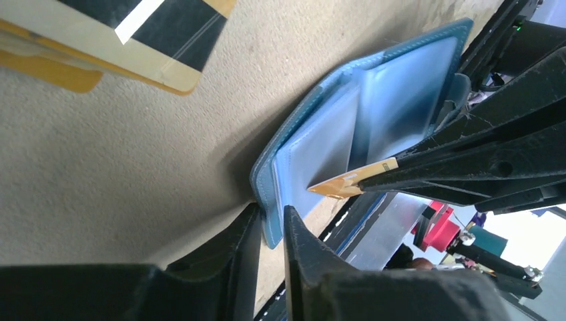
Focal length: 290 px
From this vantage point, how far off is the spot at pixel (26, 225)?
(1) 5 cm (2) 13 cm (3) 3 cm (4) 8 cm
(4) 8 cm
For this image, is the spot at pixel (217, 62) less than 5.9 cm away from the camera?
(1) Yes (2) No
(2) No
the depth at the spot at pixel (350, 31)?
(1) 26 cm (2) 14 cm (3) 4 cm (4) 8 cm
(2) 14 cm
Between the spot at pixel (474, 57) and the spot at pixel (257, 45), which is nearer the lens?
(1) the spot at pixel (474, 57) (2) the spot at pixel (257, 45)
(2) the spot at pixel (257, 45)
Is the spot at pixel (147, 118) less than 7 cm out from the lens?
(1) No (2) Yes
(1) No
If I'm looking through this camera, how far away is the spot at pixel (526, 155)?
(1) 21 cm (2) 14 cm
(2) 14 cm
